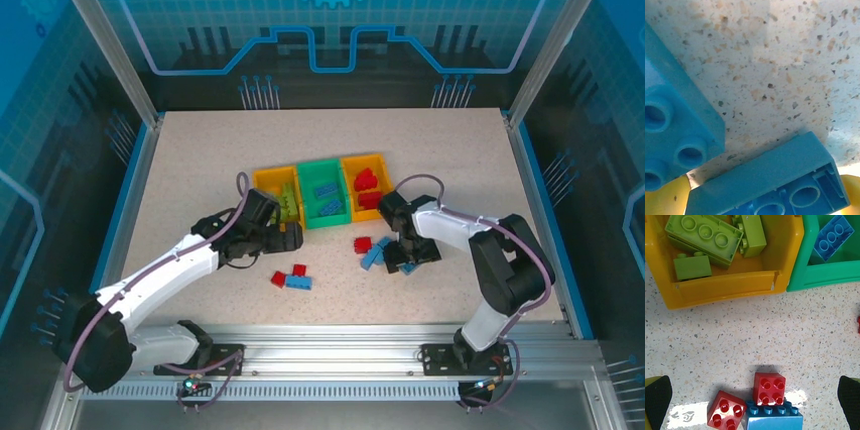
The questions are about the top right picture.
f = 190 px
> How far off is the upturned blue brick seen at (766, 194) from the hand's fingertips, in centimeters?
1.6 centimeters
